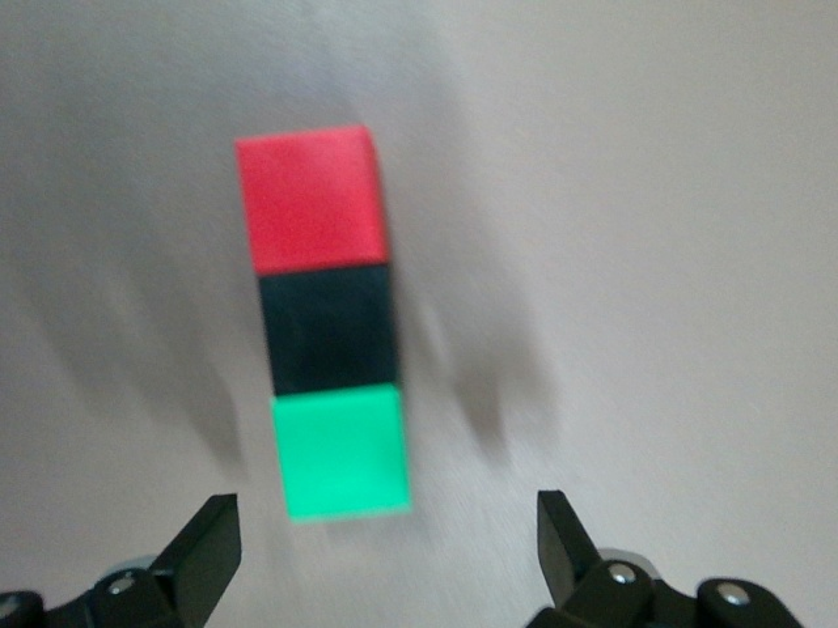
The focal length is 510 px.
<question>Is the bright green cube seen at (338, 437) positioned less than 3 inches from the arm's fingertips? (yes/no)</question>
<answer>yes</answer>
